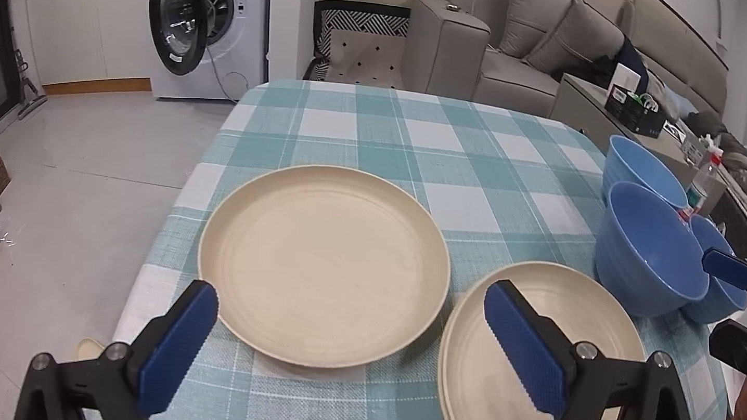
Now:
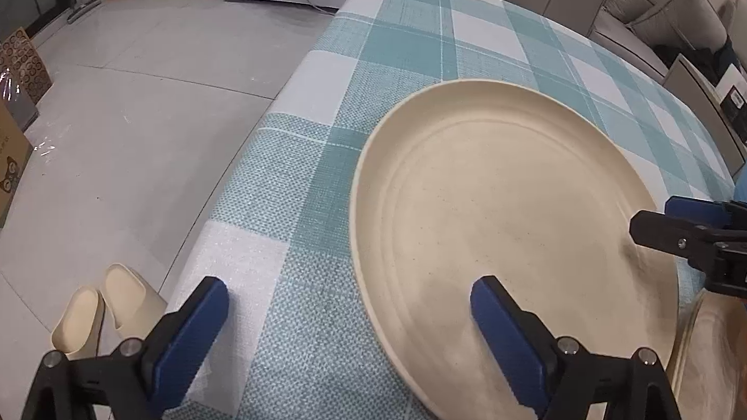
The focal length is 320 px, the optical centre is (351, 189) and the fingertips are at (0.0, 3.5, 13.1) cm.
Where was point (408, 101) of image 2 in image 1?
[235, 192]
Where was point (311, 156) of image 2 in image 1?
[194, 228]
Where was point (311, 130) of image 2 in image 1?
[194, 214]
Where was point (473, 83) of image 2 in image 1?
[282, 172]
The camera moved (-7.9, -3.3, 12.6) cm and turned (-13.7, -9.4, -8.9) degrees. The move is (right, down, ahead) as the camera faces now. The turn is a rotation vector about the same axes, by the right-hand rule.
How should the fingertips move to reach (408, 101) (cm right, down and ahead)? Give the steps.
In image 1: (235, 192)
Lens distortion: too large to triangulate
Estimated depth ≈ 15.0 cm
Right of the camera ≈ 2.8 cm
Down from the camera ≈ -4.3 cm
From the fingertips = (right, down, depth) - fingertips = (2.8, -4.3, 15.0) - (0.0, 3.5, 13.1) = (2.8, -7.8, 1.9) cm
Would the fingertips close on that exact spot? no
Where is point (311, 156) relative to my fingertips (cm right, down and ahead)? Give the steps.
In image 1: (194, 228)
Lens distortion: too large to triangulate
Estimated depth ≈ 16.2 cm
Right of the camera = (x - centre x) * depth / focal length = (311 - 351) * 16.2 / 320 = -2.0 cm
Down from the camera = (y - centre y) * depth / focal length = (156 - 189) * 16.2 / 320 = -1.7 cm
From the fingertips = (right, down, depth) - fingertips = (-2.0, -1.7, 16.2) - (0.0, 3.5, 13.1) = (-2.0, -5.2, 3.1) cm
Would the fingertips close on that exact spot? no
